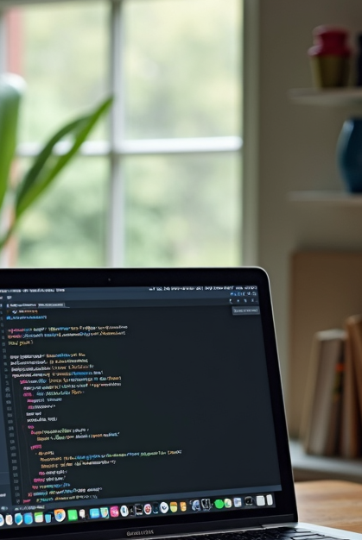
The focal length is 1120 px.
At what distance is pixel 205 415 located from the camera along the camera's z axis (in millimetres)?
1256

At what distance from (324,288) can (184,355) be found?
1794 millimetres

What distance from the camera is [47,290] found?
48.5 inches

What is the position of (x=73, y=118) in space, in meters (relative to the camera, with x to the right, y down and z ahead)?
(-0.34, -0.48, 3.55)

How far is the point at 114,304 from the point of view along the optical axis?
1260 millimetres

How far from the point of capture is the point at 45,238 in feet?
12.6

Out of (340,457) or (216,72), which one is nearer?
(340,457)

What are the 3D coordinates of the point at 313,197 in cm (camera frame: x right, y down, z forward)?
(34, -19, 290)

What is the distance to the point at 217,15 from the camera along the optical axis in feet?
11.3

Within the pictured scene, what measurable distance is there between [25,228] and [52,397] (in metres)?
2.74

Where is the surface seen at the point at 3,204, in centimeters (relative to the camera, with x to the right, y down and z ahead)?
(-58, -22, 369)

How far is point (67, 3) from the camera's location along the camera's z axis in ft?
12.2

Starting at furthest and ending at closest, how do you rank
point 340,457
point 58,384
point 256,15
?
point 256,15 → point 340,457 → point 58,384

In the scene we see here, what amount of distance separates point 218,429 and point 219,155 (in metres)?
2.26

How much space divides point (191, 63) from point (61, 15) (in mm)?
530

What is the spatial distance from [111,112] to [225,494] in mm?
2553

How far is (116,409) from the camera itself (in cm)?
121

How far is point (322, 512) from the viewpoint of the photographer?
4.63 feet

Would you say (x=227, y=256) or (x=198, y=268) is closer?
(x=198, y=268)

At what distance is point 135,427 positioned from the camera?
1.21m

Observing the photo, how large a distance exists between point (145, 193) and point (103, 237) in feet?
0.71

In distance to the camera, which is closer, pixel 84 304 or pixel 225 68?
pixel 84 304

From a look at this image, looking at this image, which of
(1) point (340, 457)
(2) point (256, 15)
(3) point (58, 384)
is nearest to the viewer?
(3) point (58, 384)
